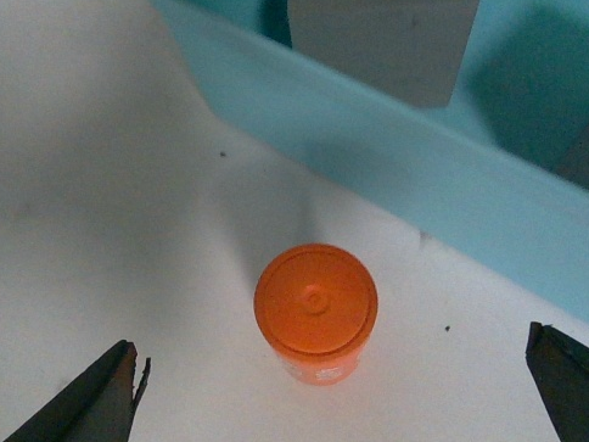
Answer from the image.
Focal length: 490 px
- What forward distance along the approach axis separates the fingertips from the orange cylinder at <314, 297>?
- about 6.8 cm
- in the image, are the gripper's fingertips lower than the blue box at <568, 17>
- yes
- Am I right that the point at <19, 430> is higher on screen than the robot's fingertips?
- no
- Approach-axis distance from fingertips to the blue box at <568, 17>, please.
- about 26.9 cm
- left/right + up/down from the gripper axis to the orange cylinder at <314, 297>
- right by 0.7 cm, down by 4.0 cm
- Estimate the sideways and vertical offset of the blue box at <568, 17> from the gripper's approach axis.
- right by 18.5 cm, up by 3.6 cm
